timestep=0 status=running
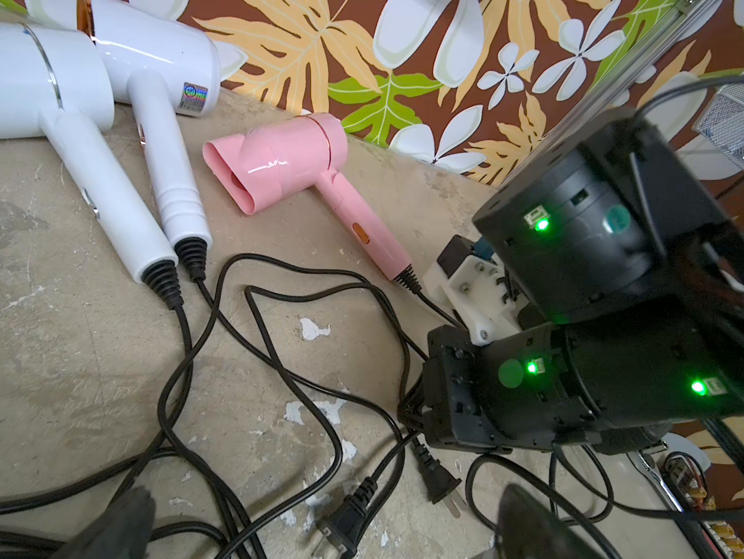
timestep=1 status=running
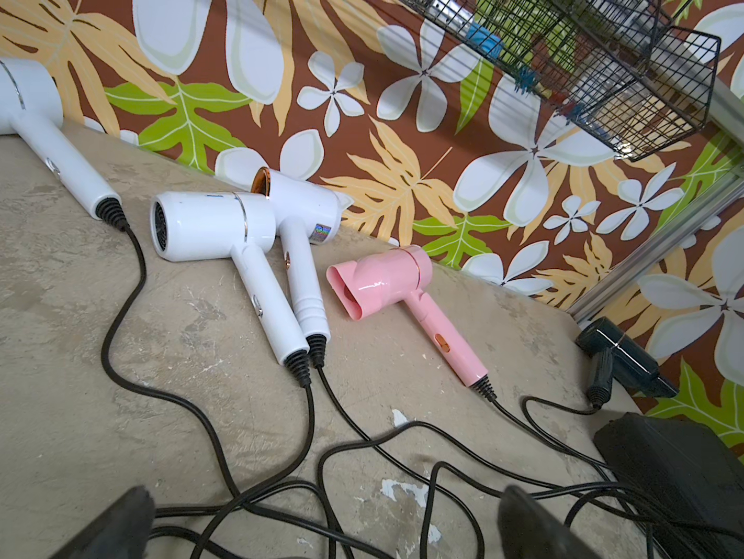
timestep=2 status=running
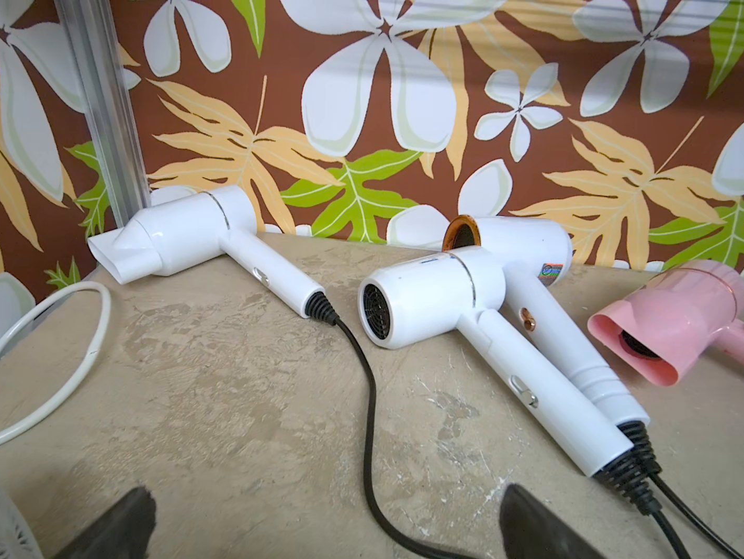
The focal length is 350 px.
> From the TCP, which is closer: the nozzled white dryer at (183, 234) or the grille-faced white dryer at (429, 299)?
grille-faced white dryer
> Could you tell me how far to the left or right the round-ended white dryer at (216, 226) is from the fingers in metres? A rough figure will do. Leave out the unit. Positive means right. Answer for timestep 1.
-0.11
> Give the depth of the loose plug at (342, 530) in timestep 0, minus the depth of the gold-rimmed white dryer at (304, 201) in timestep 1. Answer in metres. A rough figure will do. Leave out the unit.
-0.23
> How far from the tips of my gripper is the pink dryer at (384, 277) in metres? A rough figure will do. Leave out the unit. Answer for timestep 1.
0.35
